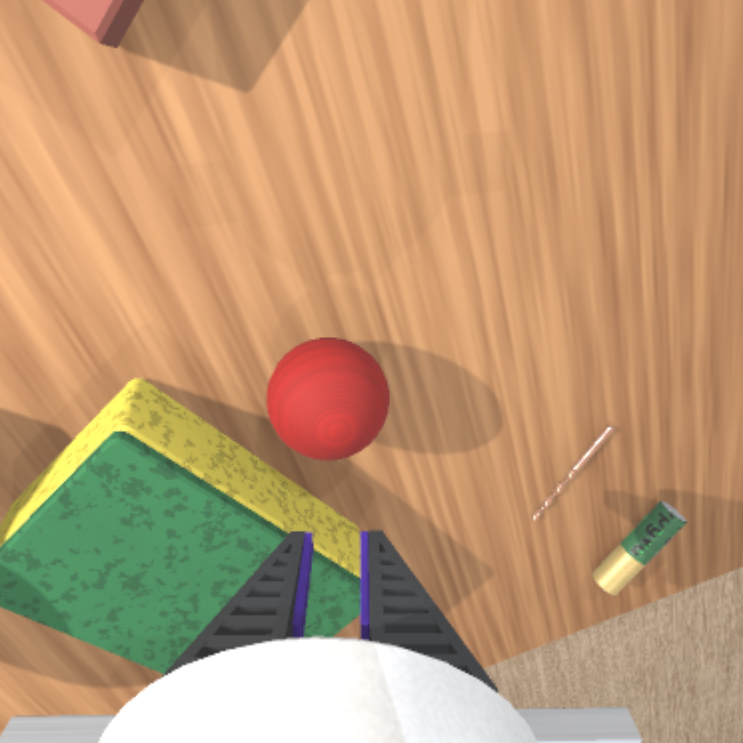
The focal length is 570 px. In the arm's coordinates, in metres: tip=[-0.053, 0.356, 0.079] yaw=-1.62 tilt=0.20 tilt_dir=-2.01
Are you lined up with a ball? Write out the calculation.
Ball: pixel (328, 398)
Where the gripper would land: (316, 442)
Error right in the image ≈ 0.004 m
Error up in the image ≈ 0.014 m
Image right, in the arm's axes = (cos(yaw), sin(yaw)) = (cos(-1.62), sin(-1.62)) = (-0.049, -0.999)
Image up, in the arm's axes = (-sin(yaw), cos(yaw)) = (0.999, -0.049)
Move = error right × image right + error up × image up = 0.004 × (-0.049, -0.999) + 0.014 × (0.999, -0.049) = (0.014, -0.005) m
Goal = tip + move = (-0.053, 0.356) + (0.014, -0.005) = (-0.039, 0.351) m
Distance to move = √(0.014² + (-0.005)²) = 0.015 m
Lined up (within 0.02 m)? 0.015 < 0.02, so yes
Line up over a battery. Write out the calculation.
Battery: pixel (638, 548)
Where the gripper would land: (316, 442)
Error right in the image ≈ 0.150 m
Error up in the image ≈ -0.098 m
Image right, in the arm's axes = (cos(yaw), sin(yaw)) = (cos(-1.62), sin(-1.62)) = (-0.049, -0.999)
Image up, in the arm's axes = (-sin(yaw), cos(yaw)) = (0.999, -0.049)
Move = error right × image right + error up × image up = 0.150 × (-0.049, -0.999) + (-0.098) × (0.999, -0.049) = (-0.105, -0.145) m
Goal = tip + move = (-0.053, 0.356) + (-0.105, -0.145) = (-0.158, 0.211) m
Distance to move = √((-0.105)² + (-0.145)²) = 0.179 m
Lined up before moving (within 0.02 m)? 0.179 ≥ 0.02, so no
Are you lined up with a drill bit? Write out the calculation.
Drill bit: pixel (576, 468)
Where the gripper would land: (316, 442)
Error right in the image ≈ 0.115 m
Error up in the image ≈ -0.052 m
Image right, in the arm's axes = (cos(yaw), sin(yaw)) = (cos(-1.62), sin(-1.62)) = (-0.049, -0.999)
Image up, in the arm's axes = (-sin(yaw), cos(yaw)) = (0.999, -0.049)
Move = error right × image right + error up × image up = 0.115 × (-0.049, -0.999) + (-0.052) × (0.999, -0.049) = (-0.058, -0.112) m
Goal = tip + move = (-0.053, 0.356) + (-0.058, -0.112) = (-0.111, 0.244) m
Distance to move = √((-0.058)² + (-0.112)²) = 0.126 m
Lined up (within 0.02 m)? 0.126 ≥ 0.02, so no
